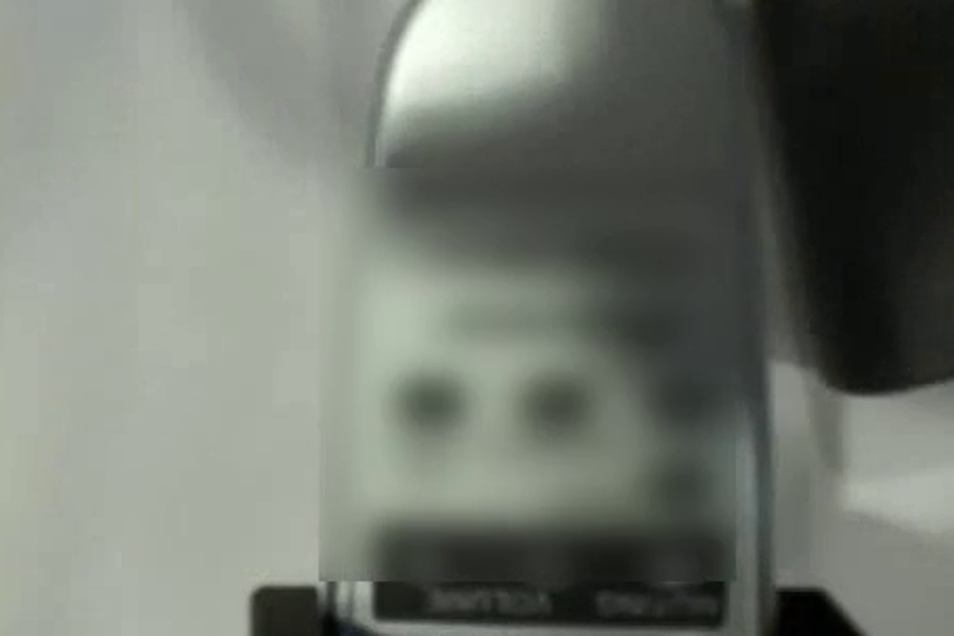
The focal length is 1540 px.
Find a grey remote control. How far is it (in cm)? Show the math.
Location: (550, 385)
Edges: (328, 469), (764, 469)
Span in pixels = 764 - 328 = 436 px
Actual span ≈ 4.3 cm
Depth = focal length · actual span / span in pixels = 1540 · 4.3 / 436 = 15.2 cm
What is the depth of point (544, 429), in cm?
15.2
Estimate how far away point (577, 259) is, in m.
0.15
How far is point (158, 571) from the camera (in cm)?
22.5
